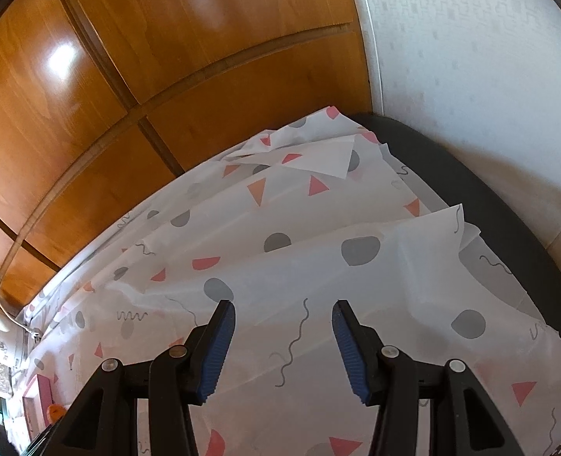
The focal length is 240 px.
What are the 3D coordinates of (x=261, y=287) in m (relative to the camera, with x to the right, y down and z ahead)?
(-0.016, 0.052, 0.203)

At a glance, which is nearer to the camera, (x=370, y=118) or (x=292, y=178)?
(x=292, y=178)

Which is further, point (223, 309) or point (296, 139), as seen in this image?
point (296, 139)

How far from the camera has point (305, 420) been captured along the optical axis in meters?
0.148

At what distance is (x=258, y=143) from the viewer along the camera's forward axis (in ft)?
1.086

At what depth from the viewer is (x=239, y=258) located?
265 mm

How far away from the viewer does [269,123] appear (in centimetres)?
37.4

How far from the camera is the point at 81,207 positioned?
0.319 metres

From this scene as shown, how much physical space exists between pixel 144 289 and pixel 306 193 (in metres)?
0.230

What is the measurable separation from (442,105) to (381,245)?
0.887 ft

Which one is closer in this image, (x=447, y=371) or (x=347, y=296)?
(x=447, y=371)

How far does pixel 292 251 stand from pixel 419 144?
269 mm

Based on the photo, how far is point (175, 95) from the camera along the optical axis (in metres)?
0.285

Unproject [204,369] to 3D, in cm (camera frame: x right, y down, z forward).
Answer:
(-2.6, 4.8, 6.8)

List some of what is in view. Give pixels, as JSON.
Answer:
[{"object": "mandarin", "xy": [55, 412]}, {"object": "cloth", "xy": [288, 242]}]

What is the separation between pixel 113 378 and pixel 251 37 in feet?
1.272

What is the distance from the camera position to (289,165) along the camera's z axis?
0.285 meters

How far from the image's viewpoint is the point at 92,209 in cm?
33.2
